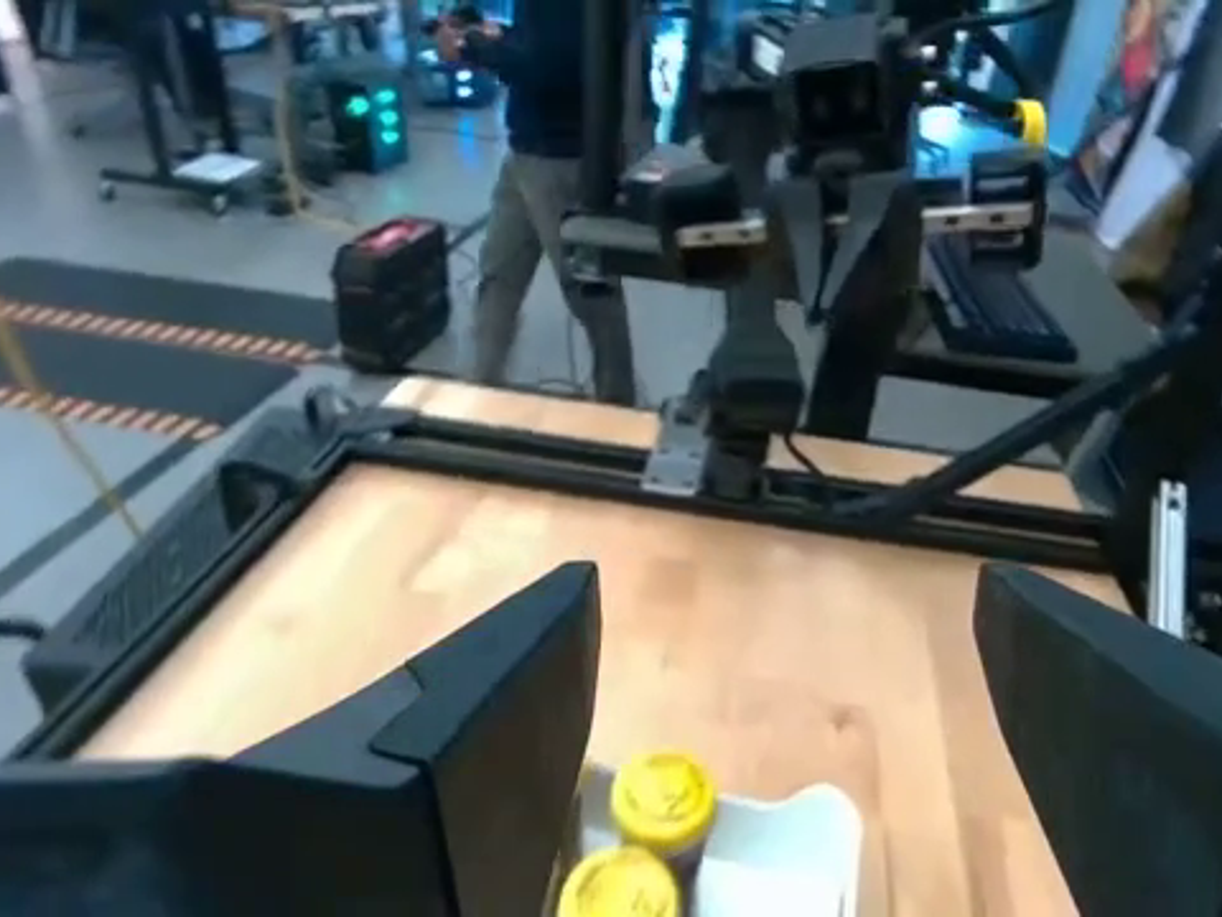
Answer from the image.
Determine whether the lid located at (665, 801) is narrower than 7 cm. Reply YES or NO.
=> YES
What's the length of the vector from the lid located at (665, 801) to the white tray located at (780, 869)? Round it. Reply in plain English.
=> Estimated: 13 cm.
